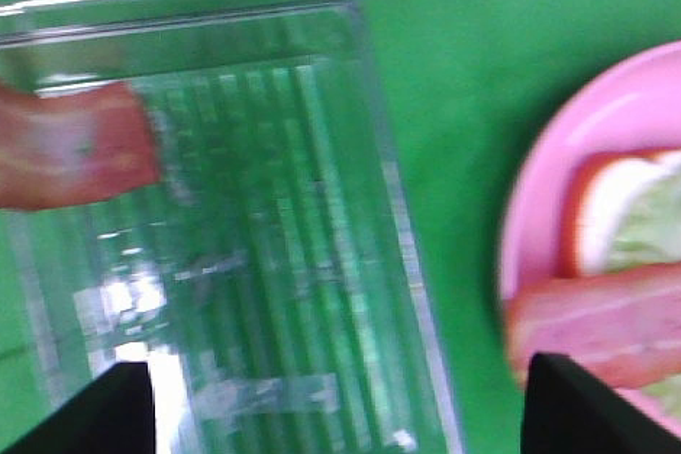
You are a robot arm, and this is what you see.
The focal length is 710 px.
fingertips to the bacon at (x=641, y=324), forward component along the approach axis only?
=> Roughly 0.147 metres
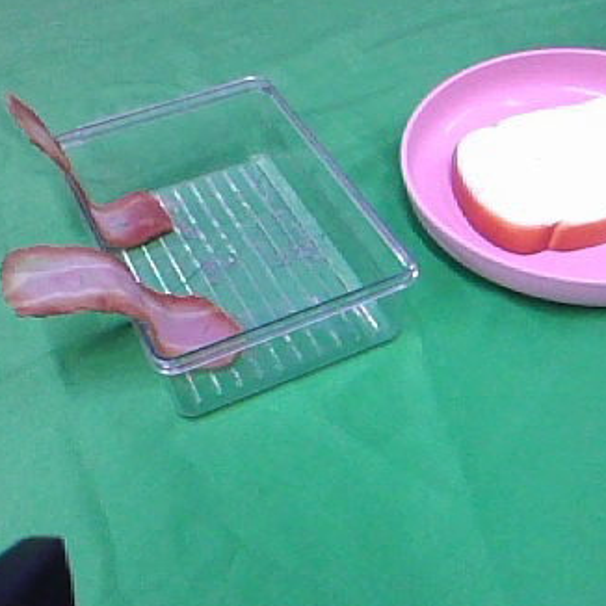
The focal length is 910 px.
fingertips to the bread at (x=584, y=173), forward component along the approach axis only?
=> Roughly 0.413 metres
